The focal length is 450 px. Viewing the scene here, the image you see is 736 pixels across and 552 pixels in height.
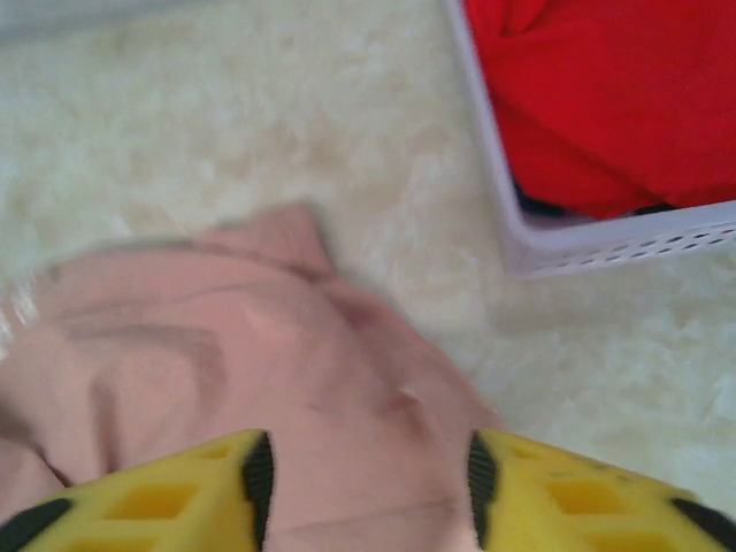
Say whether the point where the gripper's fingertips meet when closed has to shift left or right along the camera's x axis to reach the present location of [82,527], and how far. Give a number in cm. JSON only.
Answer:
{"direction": "left", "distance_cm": 3.8}

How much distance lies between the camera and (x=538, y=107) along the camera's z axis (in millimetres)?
278

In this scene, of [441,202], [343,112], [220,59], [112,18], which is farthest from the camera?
[112,18]

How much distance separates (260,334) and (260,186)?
0.126 metres

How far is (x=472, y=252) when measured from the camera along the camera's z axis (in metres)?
0.312

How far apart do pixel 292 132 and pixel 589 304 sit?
0.262 meters

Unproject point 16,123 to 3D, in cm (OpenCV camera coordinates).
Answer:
(-34.5, -15.4, 43.9)

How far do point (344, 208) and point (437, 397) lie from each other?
0.155m

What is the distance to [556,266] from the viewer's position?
27.5 centimetres

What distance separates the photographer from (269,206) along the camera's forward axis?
354 mm

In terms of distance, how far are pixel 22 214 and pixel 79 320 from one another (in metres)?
0.140

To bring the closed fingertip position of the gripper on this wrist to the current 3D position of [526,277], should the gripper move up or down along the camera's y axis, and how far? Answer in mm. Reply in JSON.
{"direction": "up", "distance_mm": 37}

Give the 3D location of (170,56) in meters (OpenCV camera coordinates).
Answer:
(-0.193, -0.219, 0.438)

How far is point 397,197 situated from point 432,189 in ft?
0.088

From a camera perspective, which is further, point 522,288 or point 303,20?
point 303,20

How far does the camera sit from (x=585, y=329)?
281 mm

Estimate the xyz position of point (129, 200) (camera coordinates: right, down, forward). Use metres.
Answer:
(-0.202, -0.068, 0.380)

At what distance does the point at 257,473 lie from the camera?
85 mm

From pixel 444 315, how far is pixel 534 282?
0.206 feet

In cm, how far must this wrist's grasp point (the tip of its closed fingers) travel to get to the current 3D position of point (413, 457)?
18.5

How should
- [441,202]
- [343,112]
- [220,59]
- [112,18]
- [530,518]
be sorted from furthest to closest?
1. [112,18]
2. [220,59]
3. [343,112]
4. [441,202]
5. [530,518]

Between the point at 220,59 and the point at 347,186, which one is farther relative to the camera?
the point at 220,59

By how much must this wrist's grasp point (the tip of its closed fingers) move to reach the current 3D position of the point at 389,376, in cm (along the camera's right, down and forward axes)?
(1.2, 2.4, 18.9)

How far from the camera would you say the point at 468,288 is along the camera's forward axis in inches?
11.93

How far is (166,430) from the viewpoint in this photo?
29.5 centimetres

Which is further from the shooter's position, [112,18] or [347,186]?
[112,18]

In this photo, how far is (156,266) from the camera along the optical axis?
35.1 centimetres
